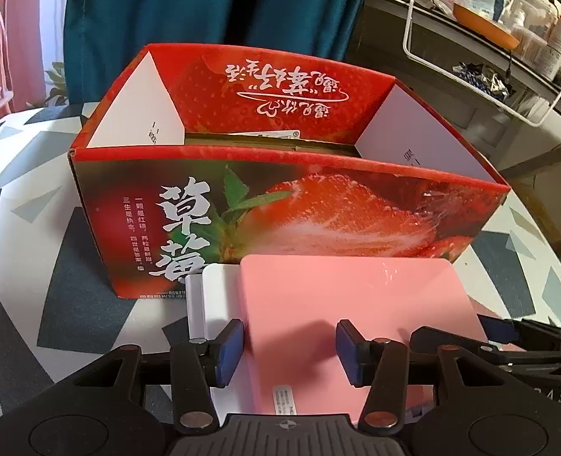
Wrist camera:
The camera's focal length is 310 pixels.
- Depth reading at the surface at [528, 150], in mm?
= 912
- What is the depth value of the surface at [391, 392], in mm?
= 66
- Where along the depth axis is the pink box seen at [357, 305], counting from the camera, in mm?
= 174
